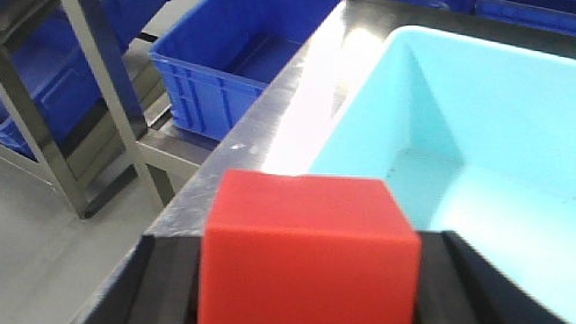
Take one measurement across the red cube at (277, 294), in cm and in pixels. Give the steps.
True span ≈ 3.4 cm
Edges: (199, 290), (415, 302)
Span in pixels = √((415 − 199)² + (302 − 290)²) = 216 px
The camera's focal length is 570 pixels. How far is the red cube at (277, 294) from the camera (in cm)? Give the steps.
Distance from the camera = focal length × true span ÷ span in pixels = 570 × 3.4 ÷ 216 = 9.0 cm
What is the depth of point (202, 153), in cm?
98.2
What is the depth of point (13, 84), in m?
1.080
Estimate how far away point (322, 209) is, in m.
0.098
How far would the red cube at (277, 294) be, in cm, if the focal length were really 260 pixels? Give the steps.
Distance from the camera = focal length × true span ÷ span in pixels = 260 × 3.4 ÷ 216 = 4.1 cm
